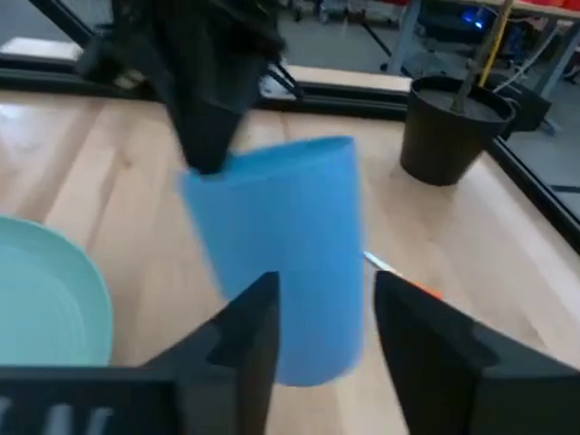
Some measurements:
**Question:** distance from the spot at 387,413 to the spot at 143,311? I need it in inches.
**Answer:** ~7.3in.

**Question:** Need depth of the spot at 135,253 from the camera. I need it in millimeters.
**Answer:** ~327mm.

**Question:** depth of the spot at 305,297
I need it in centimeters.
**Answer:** ~15.6cm.

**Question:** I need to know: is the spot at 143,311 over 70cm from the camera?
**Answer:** No.

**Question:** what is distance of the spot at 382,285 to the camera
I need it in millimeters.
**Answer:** ~98mm.

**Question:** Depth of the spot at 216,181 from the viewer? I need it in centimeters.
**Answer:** ~14.1cm.

